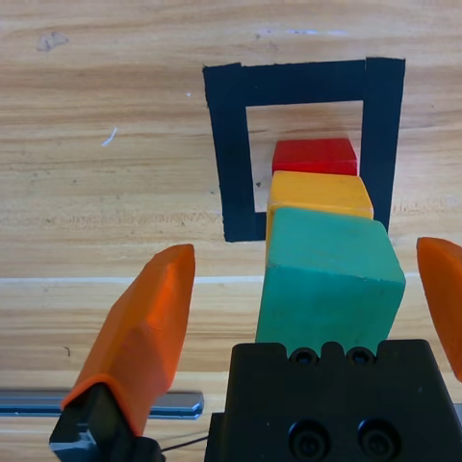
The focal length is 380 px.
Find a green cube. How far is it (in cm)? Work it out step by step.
Location: (334, 284)
Edge pixels: (264, 276), (401, 297)
Size in pixels = √((401 − 264)² + (297 − 276)²) = 139 px
True size ≈ 4.1 cm
Distance = focal length × true size / size in pixels = 380 × 4.1 / 139 = 11.2 cm
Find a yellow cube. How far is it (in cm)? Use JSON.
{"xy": [340, 194], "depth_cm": 14.9}
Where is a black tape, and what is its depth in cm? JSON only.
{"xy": [236, 87], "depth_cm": 19.8}
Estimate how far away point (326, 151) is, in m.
0.19
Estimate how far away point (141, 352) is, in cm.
9.6
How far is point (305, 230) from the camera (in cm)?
12.2
